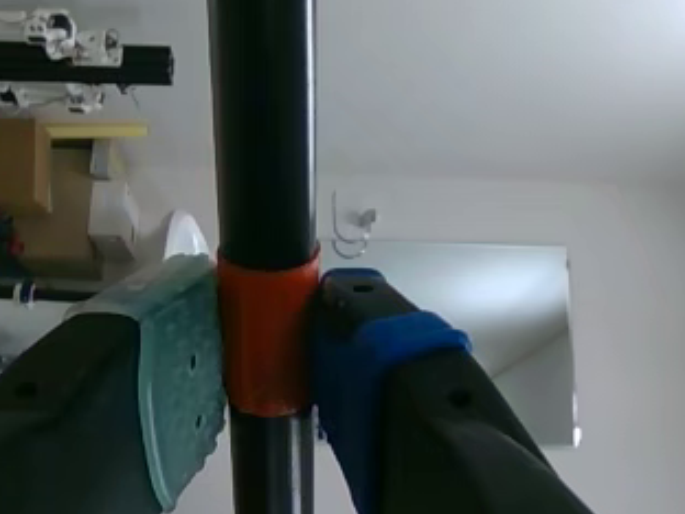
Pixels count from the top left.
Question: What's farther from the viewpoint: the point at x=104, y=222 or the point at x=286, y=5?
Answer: That's the point at x=104, y=222.

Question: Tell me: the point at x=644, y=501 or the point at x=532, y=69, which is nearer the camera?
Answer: Closer: the point at x=532, y=69

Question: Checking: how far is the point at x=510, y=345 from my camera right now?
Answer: 264 cm, roughly.

